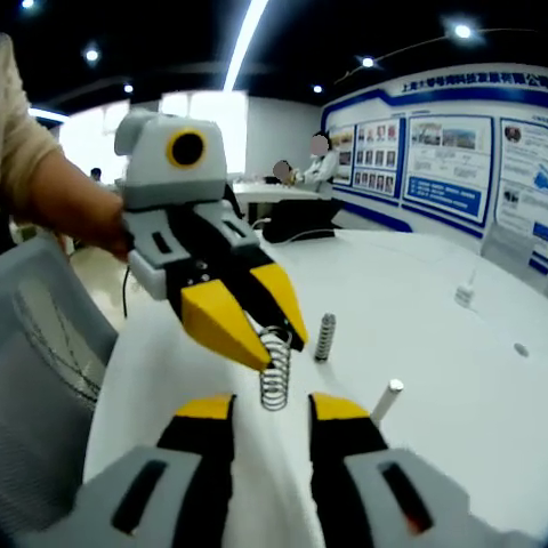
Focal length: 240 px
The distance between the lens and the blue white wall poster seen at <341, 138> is 350.2cm.
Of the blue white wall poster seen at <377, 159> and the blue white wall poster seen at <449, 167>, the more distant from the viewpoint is the blue white wall poster seen at <377, 159>.
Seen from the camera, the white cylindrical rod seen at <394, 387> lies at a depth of 14.6cm.
